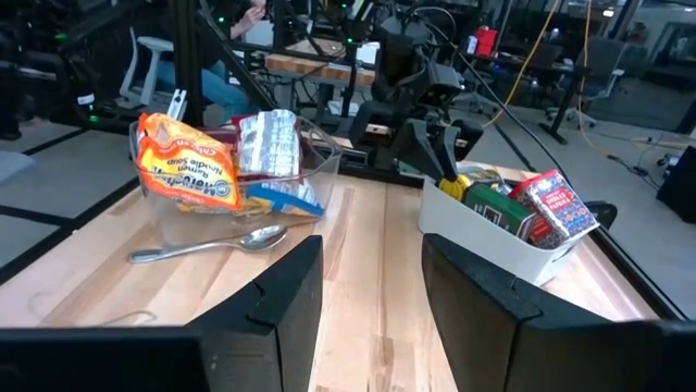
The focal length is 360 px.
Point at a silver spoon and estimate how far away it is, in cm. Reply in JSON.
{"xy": [264, 237], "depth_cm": 45.6}
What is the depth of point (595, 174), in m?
3.284
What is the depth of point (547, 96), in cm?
433.1
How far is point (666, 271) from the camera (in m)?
2.078
